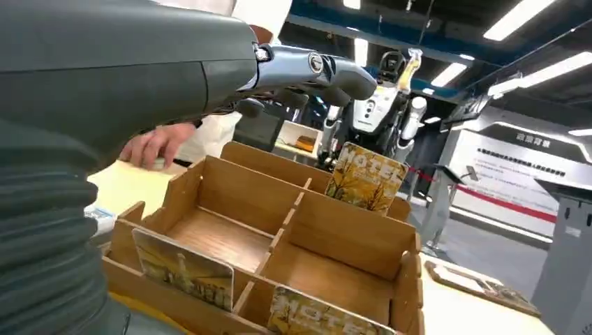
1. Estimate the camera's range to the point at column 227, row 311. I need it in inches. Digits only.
6.2
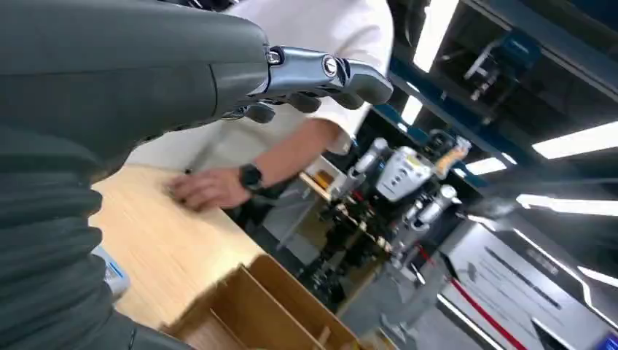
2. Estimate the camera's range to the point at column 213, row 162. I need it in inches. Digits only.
32.1
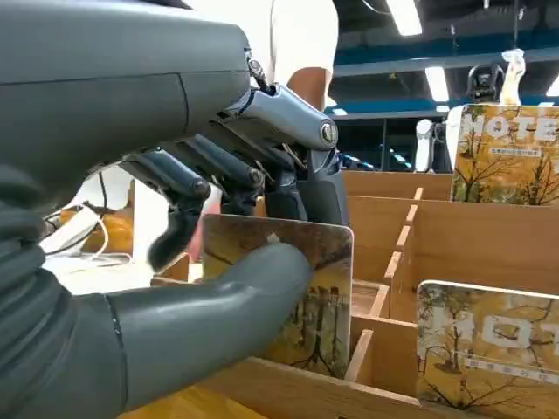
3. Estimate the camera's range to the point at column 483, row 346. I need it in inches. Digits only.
3.2
